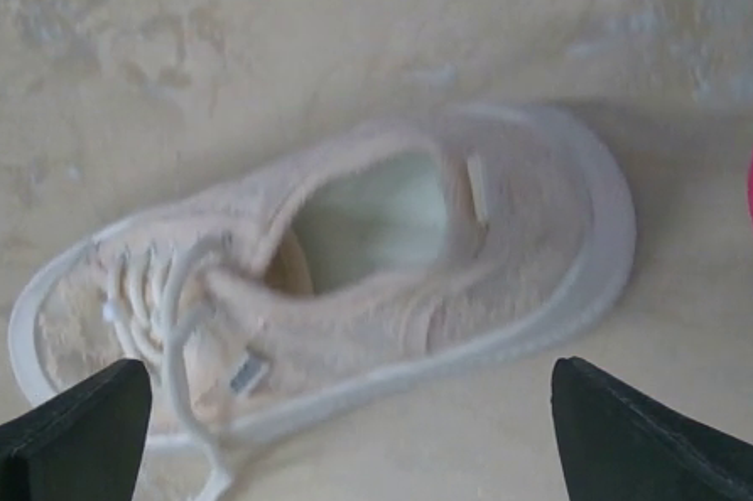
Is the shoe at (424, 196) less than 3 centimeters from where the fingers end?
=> no
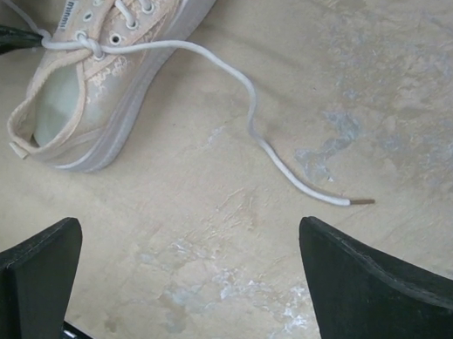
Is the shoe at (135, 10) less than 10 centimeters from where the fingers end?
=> no
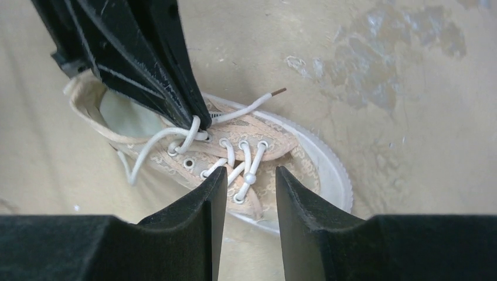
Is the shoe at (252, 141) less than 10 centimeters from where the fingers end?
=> yes
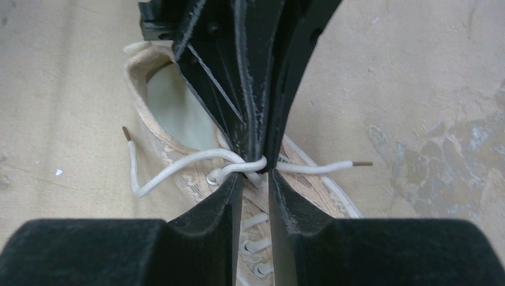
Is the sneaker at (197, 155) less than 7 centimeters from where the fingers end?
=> yes
